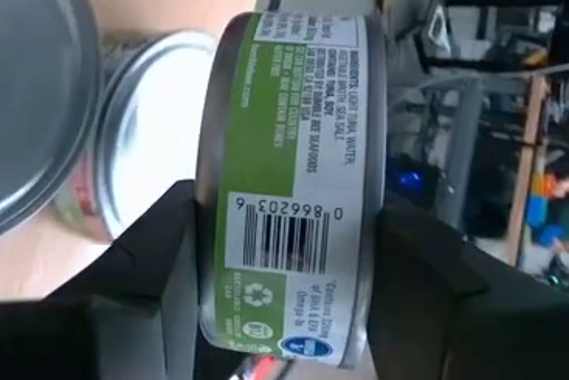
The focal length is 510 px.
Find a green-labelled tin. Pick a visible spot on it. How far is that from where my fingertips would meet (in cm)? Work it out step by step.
Where the fingertips would meet: at (282, 202), depth ≈ 10.9 cm
Green-labelled tin: at (289, 146), depth ≈ 8.6 cm
Forward = object depth − fingertip depth = 8.6 − 10.9 = -2.3 cm
Right of the fingertips ≈ -0.1 cm
Down from the fingertips ≈ -1.3 cm
Distance = √(forward² + right² + down²) = √((-2.3)² + (-0.1)² + (-1.3)²) = 2.6 cm
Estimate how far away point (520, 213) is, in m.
2.412
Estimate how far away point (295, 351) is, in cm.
9.2
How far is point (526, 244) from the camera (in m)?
2.560
